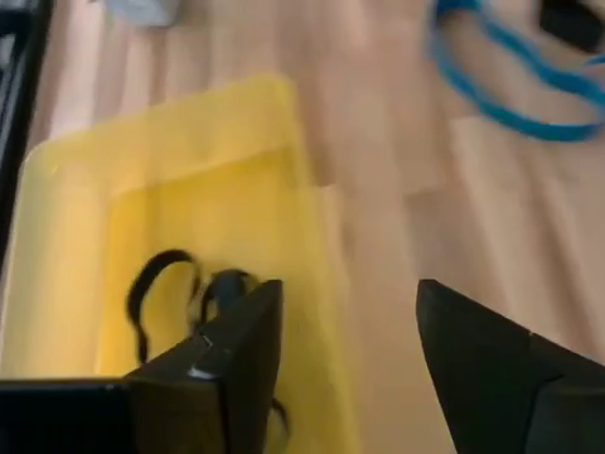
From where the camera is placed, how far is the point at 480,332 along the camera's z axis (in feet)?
0.242

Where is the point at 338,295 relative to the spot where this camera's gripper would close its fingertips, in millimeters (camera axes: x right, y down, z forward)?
(8, 24, 150)

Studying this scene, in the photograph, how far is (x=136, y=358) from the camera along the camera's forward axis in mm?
275

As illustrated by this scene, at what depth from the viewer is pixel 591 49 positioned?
0.895ft

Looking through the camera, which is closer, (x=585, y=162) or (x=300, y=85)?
(x=585, y=162)

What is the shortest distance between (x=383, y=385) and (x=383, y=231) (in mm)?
95

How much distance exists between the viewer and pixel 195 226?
303 millimetres

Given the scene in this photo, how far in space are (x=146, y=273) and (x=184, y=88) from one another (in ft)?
0.548

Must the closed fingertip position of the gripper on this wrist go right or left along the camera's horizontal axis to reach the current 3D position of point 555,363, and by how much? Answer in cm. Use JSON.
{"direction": "right", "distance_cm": 2.5}

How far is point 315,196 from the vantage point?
288 mm

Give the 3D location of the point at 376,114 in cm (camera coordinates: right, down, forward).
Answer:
(5.5, -8.3, 30.0)

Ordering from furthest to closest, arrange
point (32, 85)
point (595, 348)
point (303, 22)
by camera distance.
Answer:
1. point (32, 85)
2. point (303, 22)
3. point (595, 348)

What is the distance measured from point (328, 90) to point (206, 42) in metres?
0.134

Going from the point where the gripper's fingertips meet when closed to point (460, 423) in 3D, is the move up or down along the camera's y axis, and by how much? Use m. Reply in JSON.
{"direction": "down", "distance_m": 0.020}

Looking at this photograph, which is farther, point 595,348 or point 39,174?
point 39,174

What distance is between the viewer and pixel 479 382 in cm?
7.3

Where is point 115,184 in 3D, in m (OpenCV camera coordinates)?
(-0.143, -0.032, 0.319)

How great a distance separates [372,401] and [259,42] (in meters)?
0.299

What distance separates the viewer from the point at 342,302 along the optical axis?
25.7 cm

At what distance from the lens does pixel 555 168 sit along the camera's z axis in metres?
0.252

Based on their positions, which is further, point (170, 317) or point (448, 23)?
point (448, 23)

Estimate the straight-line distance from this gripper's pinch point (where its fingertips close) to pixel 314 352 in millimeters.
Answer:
150

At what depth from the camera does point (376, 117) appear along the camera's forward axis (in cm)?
29.8

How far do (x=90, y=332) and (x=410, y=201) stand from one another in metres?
0.235

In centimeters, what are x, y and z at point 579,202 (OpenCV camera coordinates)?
(16.9, -1.5, 24.1)

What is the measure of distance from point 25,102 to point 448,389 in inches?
17.85

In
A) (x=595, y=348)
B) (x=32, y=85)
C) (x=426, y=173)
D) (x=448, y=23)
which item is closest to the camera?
(x=595, y=348)
